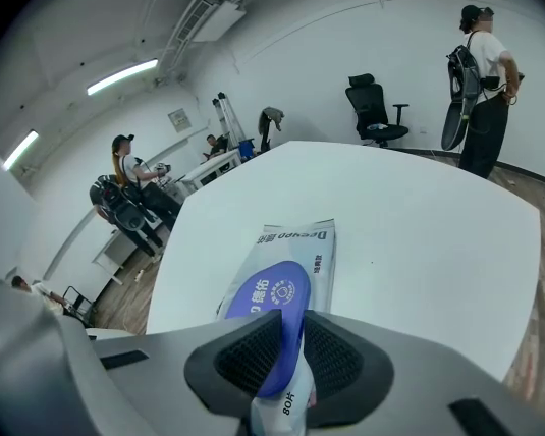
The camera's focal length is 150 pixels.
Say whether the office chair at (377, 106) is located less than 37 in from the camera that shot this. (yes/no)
no
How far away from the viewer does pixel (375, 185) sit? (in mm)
roughly 235 mm
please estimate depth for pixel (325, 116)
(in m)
roughly 2.202 m
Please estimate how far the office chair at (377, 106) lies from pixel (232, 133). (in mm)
roughly 2950 mm
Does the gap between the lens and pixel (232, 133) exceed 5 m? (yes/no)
no
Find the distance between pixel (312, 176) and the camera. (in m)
roughly 0.350 m
